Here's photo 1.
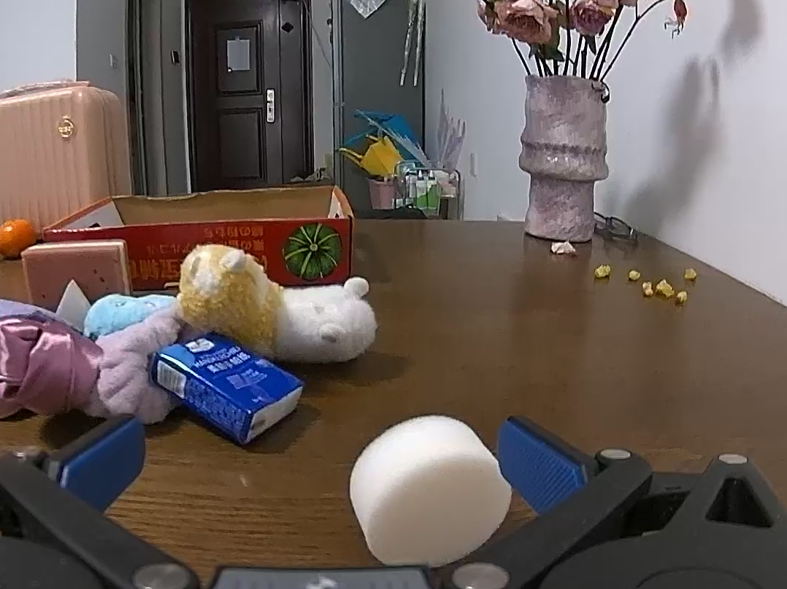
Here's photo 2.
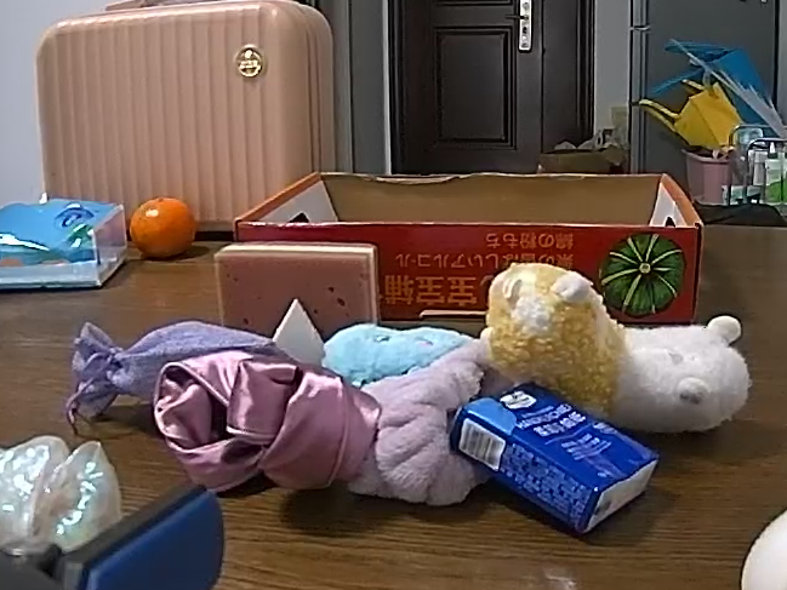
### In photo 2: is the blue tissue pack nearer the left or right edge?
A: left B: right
B

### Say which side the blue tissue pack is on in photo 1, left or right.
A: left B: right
A

